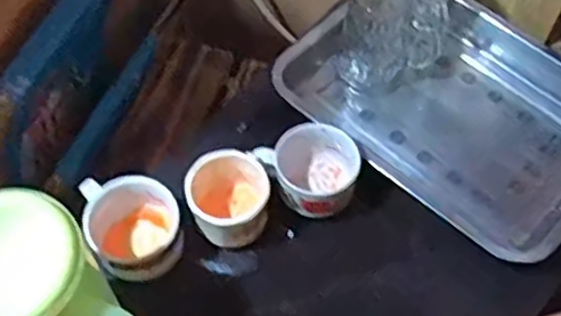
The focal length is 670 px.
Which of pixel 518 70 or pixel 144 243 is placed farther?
pixel 518 70

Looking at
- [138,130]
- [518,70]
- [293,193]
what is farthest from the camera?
[138,130]

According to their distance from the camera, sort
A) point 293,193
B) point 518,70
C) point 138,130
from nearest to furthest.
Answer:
point 293,193
point 518,70
point 138,130

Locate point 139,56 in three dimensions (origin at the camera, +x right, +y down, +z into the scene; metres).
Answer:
(-0.192, -0.138, 0.921)

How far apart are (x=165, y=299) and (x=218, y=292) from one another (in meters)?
0.052

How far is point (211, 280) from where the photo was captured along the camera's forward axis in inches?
26.29

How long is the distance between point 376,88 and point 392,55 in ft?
0.192

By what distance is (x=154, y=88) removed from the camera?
922 mm

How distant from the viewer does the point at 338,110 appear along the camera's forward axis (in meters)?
0.757

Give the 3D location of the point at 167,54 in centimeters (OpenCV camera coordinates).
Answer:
(-15.6, -14.3, 92.9)

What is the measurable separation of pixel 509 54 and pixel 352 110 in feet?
0.653

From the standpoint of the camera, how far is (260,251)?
2.210 ft

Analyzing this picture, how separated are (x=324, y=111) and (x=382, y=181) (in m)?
0.126

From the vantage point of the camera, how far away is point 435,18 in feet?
2.376

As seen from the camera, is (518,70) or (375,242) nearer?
(375,242)

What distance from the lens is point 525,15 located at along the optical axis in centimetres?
84.2

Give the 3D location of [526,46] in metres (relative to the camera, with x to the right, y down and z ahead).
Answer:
(0.285, -0.129, 0.778)

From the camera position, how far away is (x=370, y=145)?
2.415 ft

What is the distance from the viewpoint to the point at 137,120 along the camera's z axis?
2.983 ft

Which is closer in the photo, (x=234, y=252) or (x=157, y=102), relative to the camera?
(x=234, y=252)

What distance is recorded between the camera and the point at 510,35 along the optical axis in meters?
0.781

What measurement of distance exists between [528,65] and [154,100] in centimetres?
48.2

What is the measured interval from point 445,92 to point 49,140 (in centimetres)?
48.4
